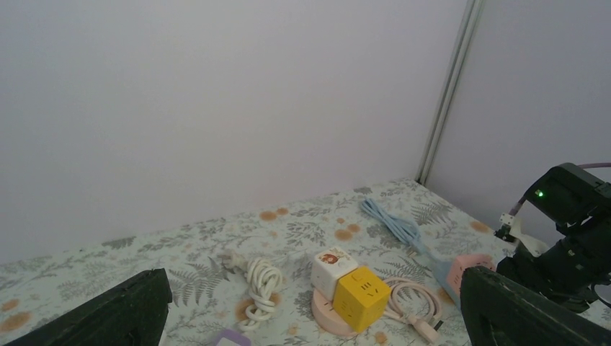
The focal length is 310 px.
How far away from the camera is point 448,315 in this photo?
53.5 cm

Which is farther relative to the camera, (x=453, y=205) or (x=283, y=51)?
(x=453, y=205)

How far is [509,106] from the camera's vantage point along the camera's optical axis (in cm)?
76.1

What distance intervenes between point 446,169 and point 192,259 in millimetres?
750

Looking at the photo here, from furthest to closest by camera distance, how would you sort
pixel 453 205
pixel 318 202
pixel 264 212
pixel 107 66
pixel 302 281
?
pixel 453 205, pixel 318 202, pixel 264 212, pixel 302 281, pixel 107 66

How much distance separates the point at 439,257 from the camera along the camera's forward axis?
67.0 centimetres

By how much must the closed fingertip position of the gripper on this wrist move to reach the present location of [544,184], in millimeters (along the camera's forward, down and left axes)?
(318, -18, -316)

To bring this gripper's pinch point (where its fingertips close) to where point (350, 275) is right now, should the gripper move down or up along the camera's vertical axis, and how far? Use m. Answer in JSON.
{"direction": "down", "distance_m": 0.123}

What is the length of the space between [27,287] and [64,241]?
3.50 inches

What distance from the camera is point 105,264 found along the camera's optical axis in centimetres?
55.6

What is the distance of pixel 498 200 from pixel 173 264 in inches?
31.30

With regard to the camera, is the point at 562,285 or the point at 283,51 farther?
the point at 283,51

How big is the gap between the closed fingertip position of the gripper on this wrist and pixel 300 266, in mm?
529

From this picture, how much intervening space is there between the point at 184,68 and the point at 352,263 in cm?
42.9

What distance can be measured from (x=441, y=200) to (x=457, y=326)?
1.426 feet

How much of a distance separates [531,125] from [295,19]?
596mm

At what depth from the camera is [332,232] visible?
70.8cm

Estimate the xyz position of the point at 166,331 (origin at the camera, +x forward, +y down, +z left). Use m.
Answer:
(0.457, 0.235, 0.207)

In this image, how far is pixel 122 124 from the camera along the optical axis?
52.0 cm

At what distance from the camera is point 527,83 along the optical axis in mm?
720

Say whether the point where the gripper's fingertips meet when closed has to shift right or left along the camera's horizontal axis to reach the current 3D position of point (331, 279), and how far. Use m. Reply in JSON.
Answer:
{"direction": "right", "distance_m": 0.035}

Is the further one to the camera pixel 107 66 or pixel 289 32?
pixel 289 32

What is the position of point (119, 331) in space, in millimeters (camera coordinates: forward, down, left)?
(73, 38, 44)

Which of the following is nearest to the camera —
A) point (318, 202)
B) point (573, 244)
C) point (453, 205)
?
point (573, 244)

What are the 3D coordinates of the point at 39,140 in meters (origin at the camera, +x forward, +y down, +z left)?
(0.474, -0.049, 0.411)

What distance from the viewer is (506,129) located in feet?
2.549

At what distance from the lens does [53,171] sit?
1.653ft
